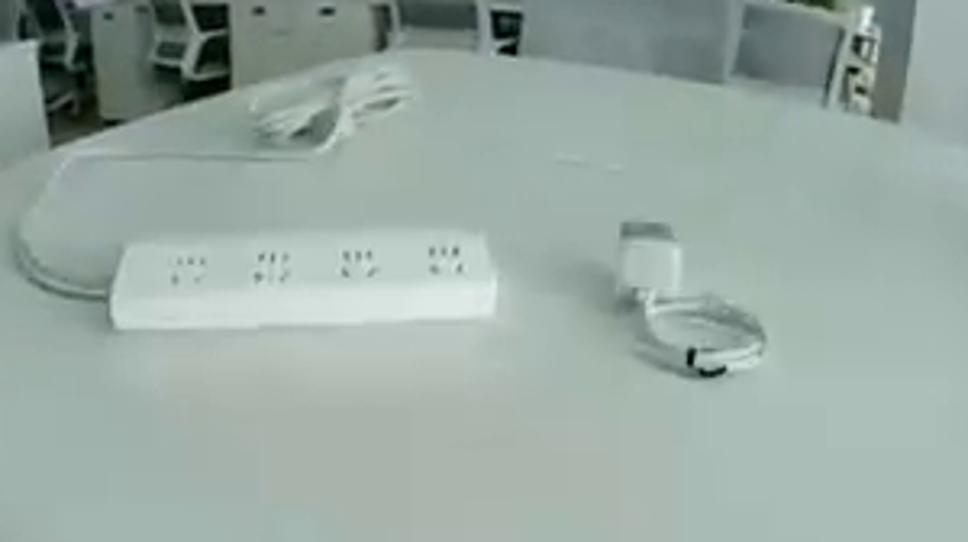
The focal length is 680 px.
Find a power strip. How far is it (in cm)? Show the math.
Location: (301, 275)
Endpoints: (113, 286), (493, 273)
Size in the image = sqrt((493 - 113)^2 + (286 - 273)^2) = 380 px
Actual size: about 20.2 cm
Distance = focal length * actual size / size in the image = 680 * 20.2 / 380 = 36.1 cm
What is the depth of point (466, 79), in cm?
97.8
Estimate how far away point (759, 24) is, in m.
2.01
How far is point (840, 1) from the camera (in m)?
4.14
